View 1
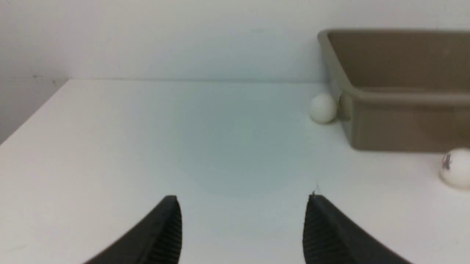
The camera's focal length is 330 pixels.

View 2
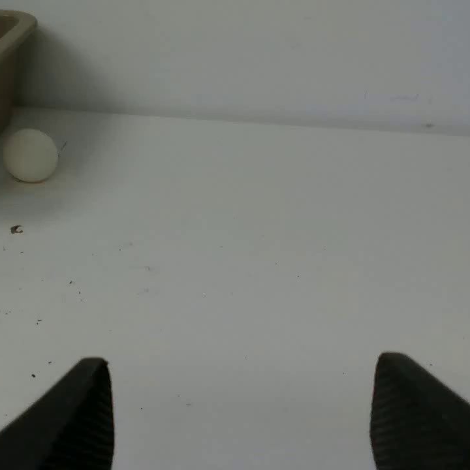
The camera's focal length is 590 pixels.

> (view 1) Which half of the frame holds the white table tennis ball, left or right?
right
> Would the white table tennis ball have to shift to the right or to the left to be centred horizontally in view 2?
right
